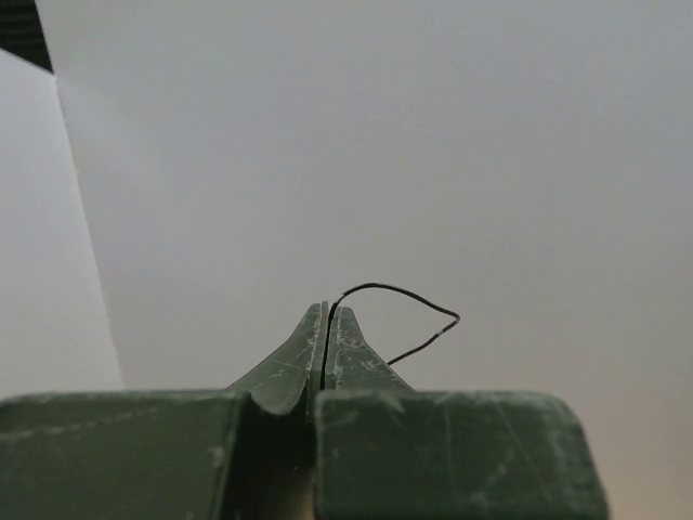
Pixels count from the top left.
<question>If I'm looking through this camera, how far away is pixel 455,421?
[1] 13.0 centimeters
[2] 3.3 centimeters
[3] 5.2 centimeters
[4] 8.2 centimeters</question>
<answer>2</answer>
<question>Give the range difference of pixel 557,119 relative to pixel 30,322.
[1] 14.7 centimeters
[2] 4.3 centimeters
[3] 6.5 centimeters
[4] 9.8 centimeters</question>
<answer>1</answer>
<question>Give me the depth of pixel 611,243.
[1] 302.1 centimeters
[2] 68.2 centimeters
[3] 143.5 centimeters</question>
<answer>2</answer>
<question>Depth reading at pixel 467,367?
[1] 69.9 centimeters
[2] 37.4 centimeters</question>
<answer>1</answer>
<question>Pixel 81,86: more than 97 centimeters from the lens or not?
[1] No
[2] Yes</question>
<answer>1</answer>
